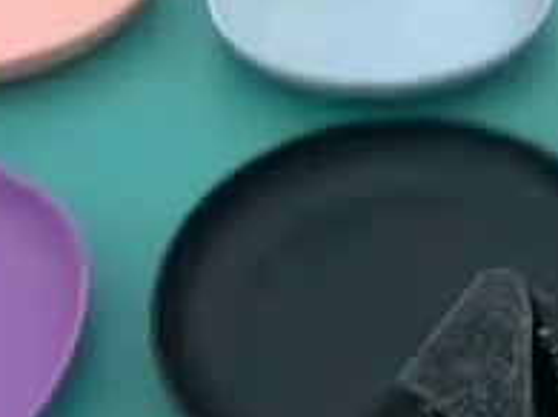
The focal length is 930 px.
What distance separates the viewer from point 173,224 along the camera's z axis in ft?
1.44

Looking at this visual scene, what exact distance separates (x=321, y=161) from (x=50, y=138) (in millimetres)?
147

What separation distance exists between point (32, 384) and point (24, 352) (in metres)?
0.02

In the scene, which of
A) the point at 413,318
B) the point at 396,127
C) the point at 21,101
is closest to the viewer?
the point at 413,318

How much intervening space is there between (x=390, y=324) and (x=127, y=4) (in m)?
0.26

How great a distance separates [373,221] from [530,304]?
0.32 metres

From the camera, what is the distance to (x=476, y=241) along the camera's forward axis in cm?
40.5

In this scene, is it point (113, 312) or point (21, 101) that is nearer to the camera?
point (113, 312)

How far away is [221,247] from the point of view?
0.41m

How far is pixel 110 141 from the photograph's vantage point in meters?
0.48

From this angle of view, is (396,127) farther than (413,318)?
Yes

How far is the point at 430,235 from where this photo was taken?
16.15 inches

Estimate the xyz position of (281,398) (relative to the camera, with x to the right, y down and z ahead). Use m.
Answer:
(0.003, 0.072, 0.362)

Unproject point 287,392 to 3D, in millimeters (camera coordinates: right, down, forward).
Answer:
(5, 70, 364)

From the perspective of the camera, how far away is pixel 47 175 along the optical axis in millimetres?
471

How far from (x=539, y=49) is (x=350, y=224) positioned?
17.0cm

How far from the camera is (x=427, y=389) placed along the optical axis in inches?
2.93

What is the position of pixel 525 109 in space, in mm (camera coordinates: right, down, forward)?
(128, -51, 468)

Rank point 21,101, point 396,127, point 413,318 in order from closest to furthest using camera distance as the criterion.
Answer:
point 413,318 < point 396,127 < point 21,101

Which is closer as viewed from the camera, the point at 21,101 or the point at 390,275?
the point at 390,275

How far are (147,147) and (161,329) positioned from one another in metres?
0.14

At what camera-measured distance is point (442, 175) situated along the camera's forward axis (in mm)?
425

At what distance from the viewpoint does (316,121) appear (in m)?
0.48
